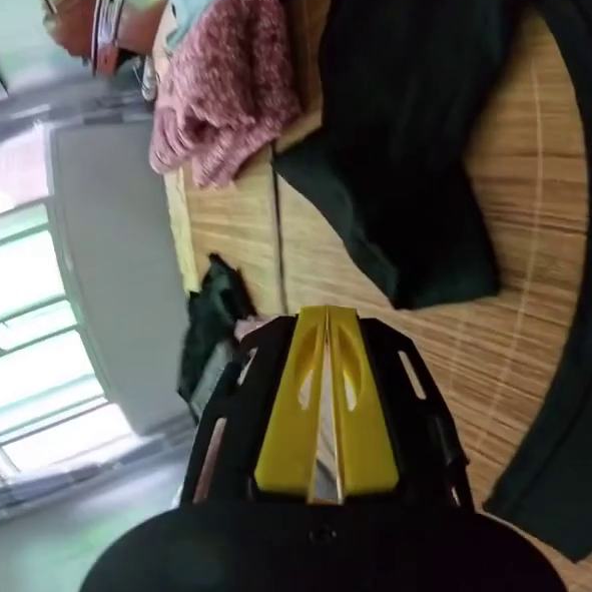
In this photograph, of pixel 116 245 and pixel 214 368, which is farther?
pixel 116 245

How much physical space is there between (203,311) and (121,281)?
1.661m

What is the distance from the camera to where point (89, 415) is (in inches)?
93.65

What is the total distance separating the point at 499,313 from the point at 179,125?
20.76 inches

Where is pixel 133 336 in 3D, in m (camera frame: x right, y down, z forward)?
(-1.432, 0.329, 2.249)

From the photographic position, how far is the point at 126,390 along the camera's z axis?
7.729ft

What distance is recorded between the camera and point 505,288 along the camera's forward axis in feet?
0.794

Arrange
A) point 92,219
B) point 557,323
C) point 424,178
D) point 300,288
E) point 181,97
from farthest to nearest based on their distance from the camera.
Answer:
point 92,219 → point 300,288 → point 181,97 → point 424,178 → point 557,323

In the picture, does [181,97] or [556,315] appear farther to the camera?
[181,97]

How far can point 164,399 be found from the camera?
257.7 cm

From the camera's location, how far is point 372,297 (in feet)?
1.329

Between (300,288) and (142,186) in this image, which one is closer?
(300,288)

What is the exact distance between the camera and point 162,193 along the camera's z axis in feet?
6.780

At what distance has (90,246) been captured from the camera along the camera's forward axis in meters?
1.906

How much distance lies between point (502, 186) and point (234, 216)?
621mm

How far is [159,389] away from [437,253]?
2.858 m

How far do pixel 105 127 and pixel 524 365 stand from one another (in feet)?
8.955

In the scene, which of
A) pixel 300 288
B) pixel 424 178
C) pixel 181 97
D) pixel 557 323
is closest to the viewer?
pixel 557 323

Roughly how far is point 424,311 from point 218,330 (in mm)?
589

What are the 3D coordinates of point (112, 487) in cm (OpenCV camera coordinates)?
(-228.4, 222.4, 251.2)

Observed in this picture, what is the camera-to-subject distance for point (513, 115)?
18.3cm

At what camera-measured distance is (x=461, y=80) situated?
0.203m

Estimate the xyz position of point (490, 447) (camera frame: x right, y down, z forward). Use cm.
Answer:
(25.7, 20.1, 28.4)
